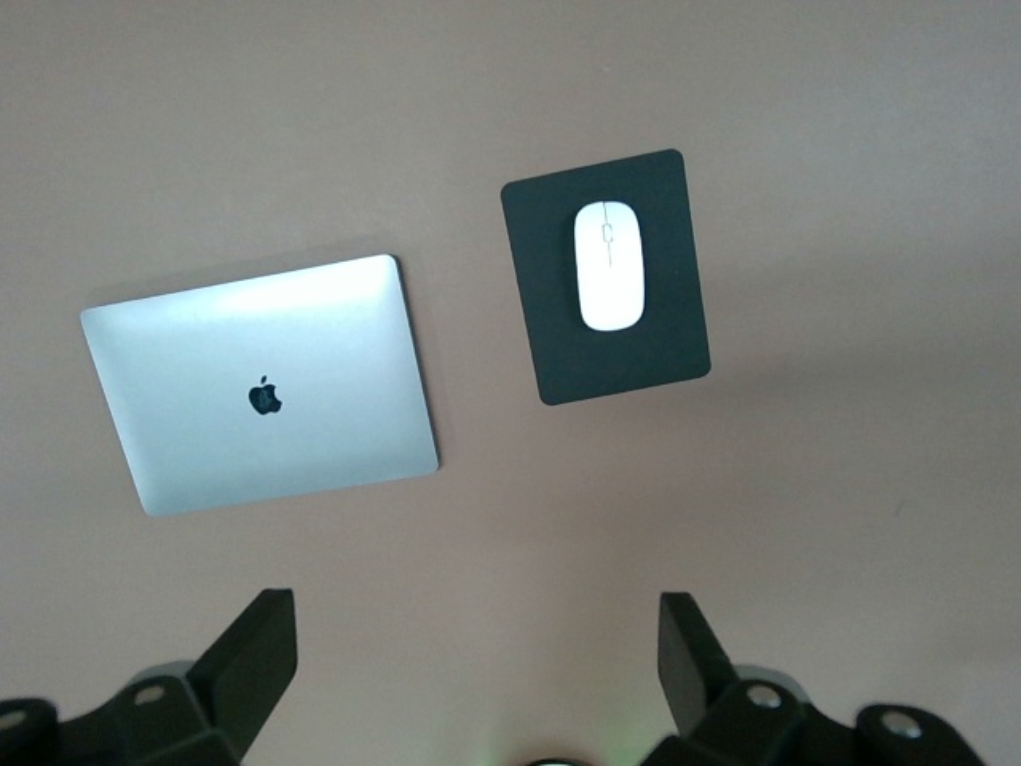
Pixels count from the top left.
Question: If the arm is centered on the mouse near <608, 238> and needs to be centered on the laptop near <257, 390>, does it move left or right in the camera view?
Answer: left

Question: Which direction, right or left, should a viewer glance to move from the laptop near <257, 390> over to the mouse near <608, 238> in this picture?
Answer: right

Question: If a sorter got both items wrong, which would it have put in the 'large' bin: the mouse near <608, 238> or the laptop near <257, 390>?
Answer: the mouse

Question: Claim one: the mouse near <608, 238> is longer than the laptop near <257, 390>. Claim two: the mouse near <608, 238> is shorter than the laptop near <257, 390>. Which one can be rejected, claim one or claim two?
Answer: claim one

